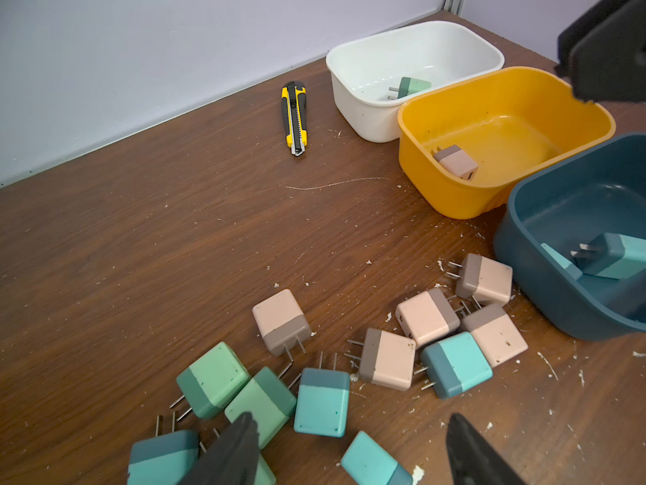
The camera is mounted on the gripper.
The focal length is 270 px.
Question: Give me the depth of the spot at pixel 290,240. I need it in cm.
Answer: 32.8 cm

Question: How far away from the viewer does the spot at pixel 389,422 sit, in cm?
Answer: 21.9 cm

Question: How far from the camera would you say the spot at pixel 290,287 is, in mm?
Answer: 295 mm

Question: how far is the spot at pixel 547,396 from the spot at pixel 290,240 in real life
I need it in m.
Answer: 0.292 m

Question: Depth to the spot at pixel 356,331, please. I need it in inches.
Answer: 10.4 in

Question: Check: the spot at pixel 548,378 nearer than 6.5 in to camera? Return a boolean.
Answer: false

